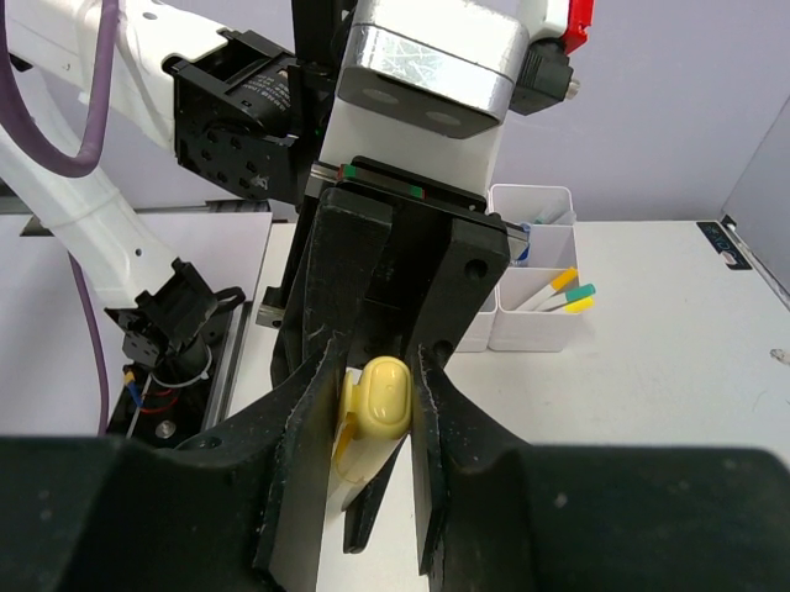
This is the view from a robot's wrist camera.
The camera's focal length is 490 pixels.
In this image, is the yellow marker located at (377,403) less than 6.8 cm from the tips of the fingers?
Yep.
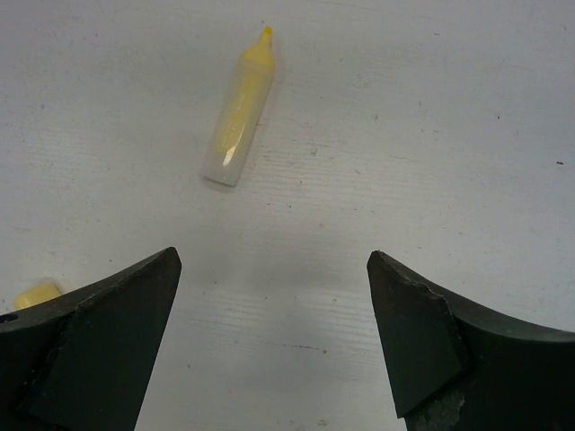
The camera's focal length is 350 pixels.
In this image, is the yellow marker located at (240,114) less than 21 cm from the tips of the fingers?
Yep.
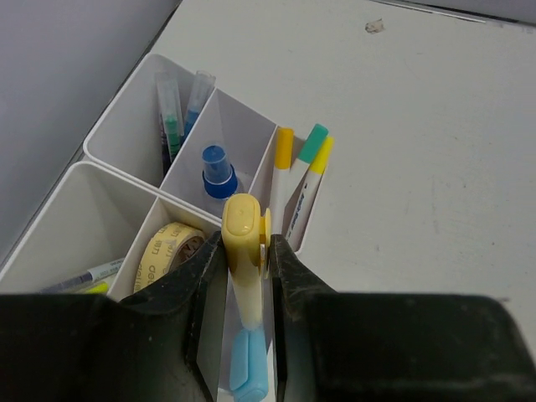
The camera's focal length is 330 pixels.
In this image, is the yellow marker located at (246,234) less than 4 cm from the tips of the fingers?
Yep.
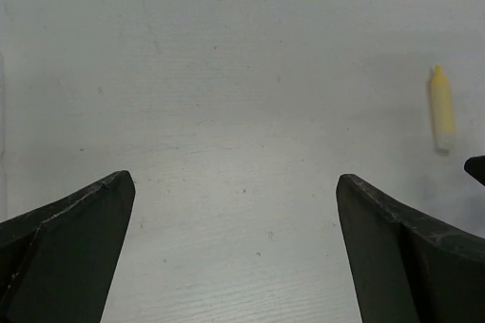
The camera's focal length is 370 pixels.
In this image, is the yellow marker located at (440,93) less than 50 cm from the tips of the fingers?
Yep.
